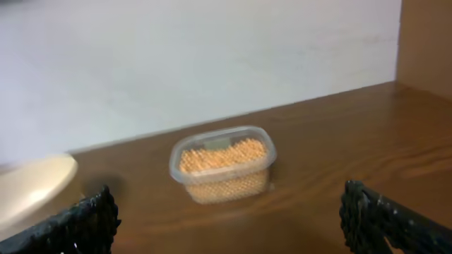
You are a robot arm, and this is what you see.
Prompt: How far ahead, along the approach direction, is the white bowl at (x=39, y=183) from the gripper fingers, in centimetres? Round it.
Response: 23 cm

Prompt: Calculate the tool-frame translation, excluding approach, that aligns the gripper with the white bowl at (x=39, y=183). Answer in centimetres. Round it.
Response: left: 31 cm, down: 17 cm

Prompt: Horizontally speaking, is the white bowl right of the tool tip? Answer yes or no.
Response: no

